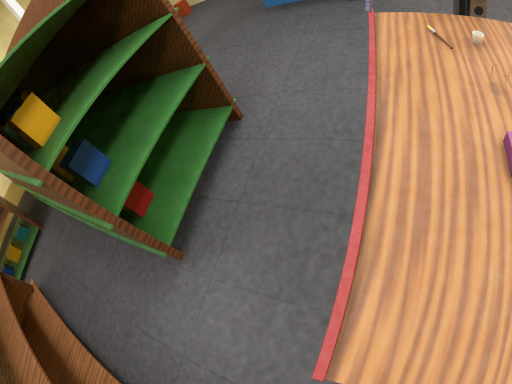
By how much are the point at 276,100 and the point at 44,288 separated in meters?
3.718

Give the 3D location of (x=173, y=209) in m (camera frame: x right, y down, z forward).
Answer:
(-0.622, 0.132, 1.903)

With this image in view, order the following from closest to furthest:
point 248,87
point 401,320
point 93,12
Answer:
point 401,320 → point 93,12 → point 248,87

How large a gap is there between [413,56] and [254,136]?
1527mm

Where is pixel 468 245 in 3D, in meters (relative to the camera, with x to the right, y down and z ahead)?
(0.541, 0.136, 0.503)

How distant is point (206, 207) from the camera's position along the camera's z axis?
2.051 meters

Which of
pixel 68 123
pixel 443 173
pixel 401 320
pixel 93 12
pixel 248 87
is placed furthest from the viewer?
pixel 248 87

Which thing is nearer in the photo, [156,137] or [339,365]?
[339,365]

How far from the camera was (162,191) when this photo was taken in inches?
81.07

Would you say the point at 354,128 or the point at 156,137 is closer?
the point at 156,137

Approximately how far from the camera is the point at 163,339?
160.6 cm

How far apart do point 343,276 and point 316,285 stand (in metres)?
0.919

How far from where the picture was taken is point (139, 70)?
2.118 metres

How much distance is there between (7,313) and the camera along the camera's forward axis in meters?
1.404

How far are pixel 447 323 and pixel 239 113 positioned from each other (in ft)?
7.468

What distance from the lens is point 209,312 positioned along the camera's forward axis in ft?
5.227

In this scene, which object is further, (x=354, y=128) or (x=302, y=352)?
(x=354, y=128)

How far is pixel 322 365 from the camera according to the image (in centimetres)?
49.5

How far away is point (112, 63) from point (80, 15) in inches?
38.03

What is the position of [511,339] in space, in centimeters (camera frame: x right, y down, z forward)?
(61.1, 35.3, 33.5)

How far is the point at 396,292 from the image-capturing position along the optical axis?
1.761ft

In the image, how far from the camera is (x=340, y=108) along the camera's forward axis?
2016mm

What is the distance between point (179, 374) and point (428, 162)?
1.848 meters
